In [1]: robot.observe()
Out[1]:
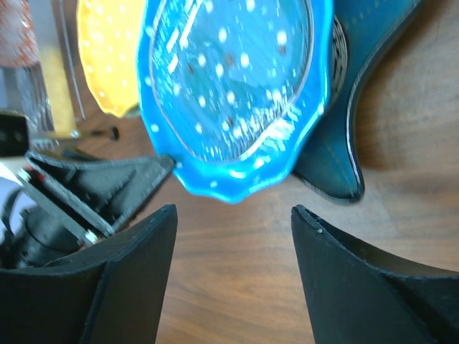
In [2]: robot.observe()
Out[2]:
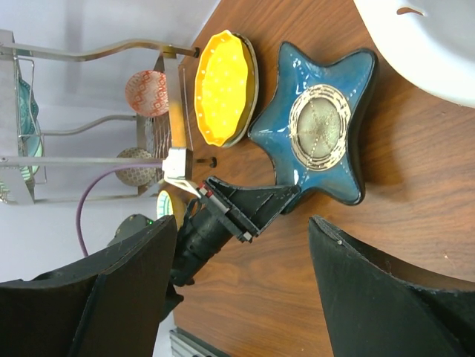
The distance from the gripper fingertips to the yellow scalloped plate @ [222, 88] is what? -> 42.5cm
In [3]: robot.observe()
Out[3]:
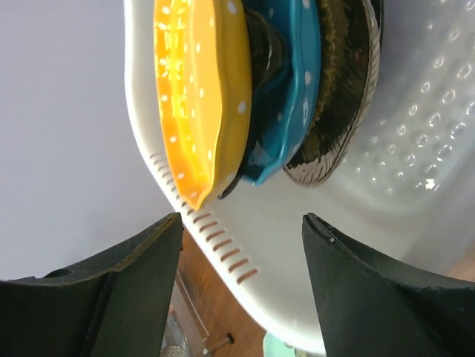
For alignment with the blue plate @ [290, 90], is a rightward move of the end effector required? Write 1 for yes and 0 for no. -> 1
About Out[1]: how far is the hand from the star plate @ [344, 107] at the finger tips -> 9.5cm
